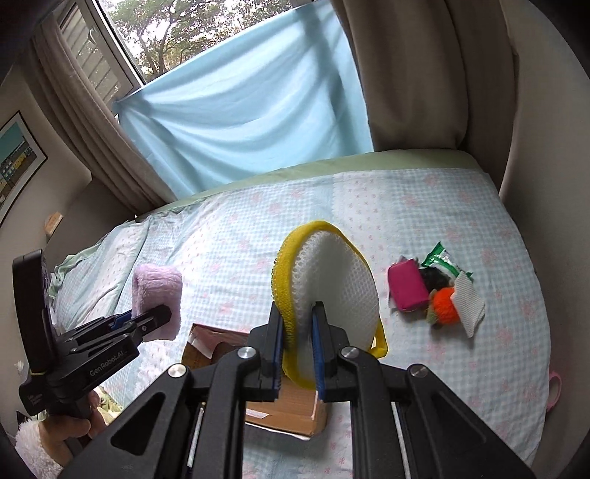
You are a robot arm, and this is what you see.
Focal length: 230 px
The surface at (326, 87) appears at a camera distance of 745 millimeters.
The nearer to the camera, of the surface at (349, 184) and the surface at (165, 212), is the surface at (349, 184).
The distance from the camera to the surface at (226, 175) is 1214 millimeters.
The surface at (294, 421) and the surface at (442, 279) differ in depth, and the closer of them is the surface at (294, 421).
